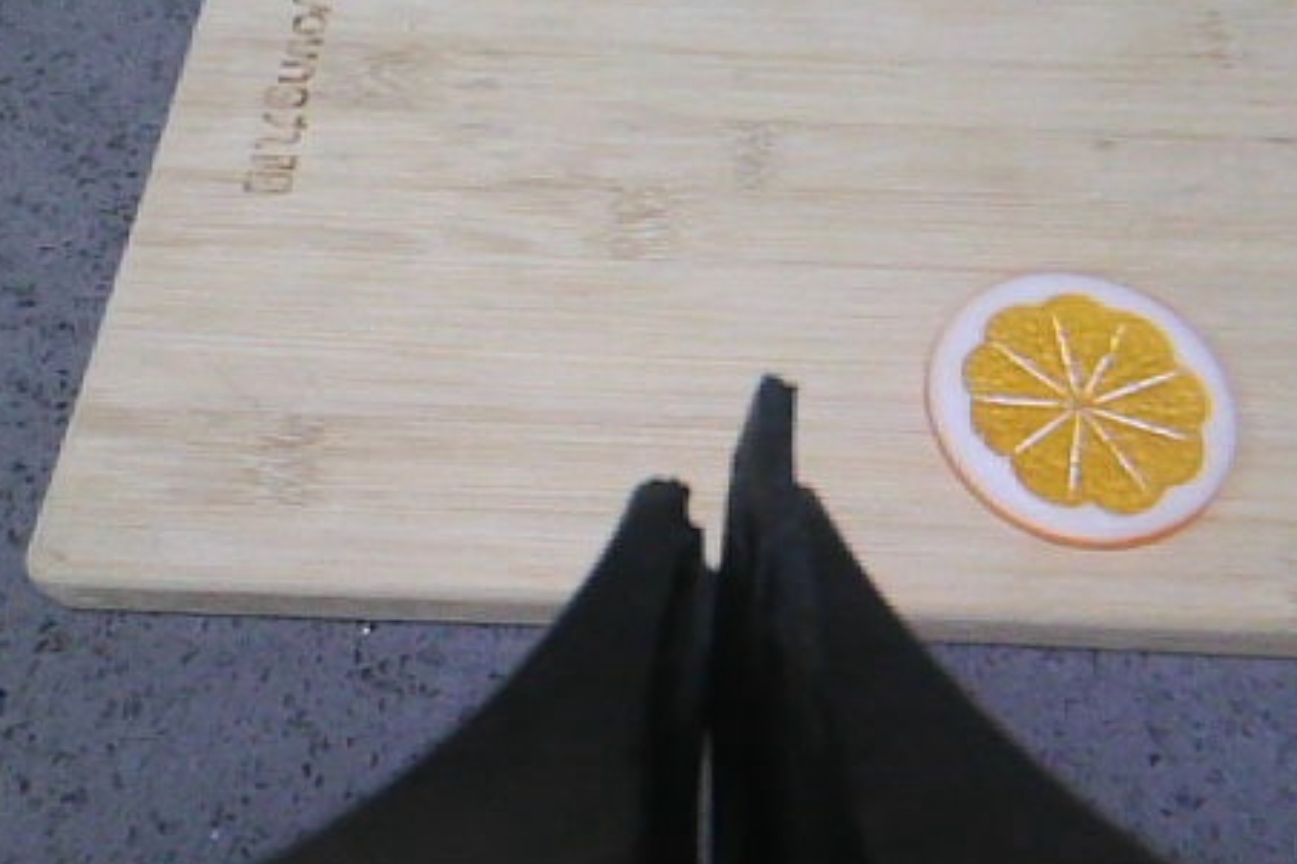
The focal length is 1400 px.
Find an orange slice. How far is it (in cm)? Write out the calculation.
Position in the image: (1077, 403)
Opposite edges: (940, 339), (1222, 480)
Size in pixels = √((1222 - 940)² + (480 - 339)²) = 315 px
Physical size ≈ 5.8 cm
Distance from the camera = focal length · physical size / size in pixels = 1400 · 5.8 / 315 = 25.8 cm
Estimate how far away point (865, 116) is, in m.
0.311
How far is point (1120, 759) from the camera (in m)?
0.253
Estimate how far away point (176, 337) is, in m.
0.279
